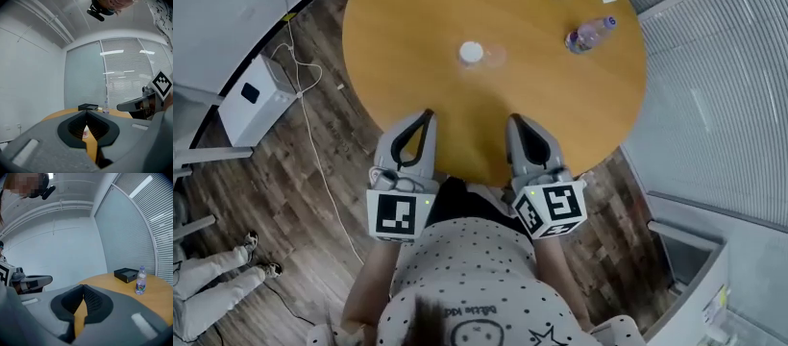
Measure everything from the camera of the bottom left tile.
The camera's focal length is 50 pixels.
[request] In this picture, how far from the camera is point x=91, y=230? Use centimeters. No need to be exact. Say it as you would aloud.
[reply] One hundred sixty centimetres
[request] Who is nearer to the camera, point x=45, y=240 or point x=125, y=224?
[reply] Point x=125, y=224
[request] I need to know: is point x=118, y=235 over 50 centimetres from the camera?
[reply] Yes
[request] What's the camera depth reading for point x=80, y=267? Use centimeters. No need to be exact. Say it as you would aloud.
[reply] One hundred forty-three centimetres
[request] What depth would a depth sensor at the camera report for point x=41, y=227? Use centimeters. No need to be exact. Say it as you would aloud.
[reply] One hundred twenty-five centimetres
